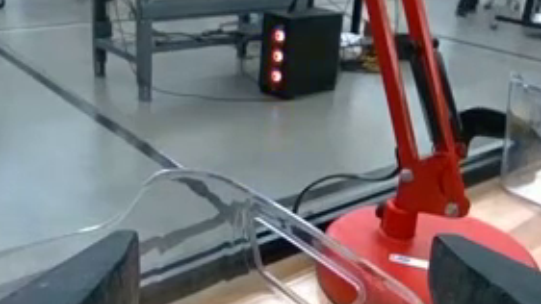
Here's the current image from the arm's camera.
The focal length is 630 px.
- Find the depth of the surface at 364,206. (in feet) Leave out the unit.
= 1.6
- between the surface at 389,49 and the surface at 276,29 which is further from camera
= surface at 276,29
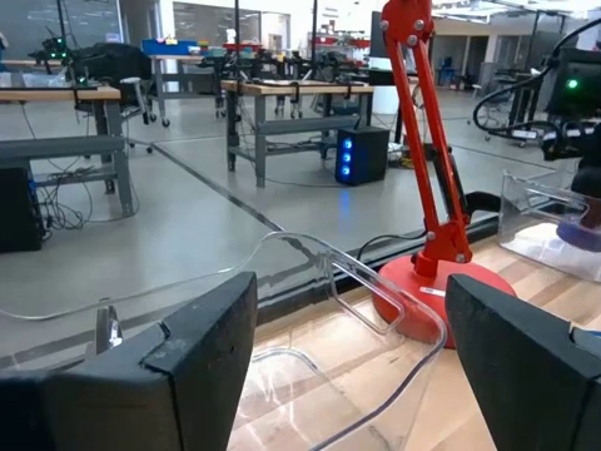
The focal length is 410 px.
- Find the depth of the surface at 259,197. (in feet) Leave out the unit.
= 10.8
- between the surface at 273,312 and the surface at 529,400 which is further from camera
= surface at 273,312
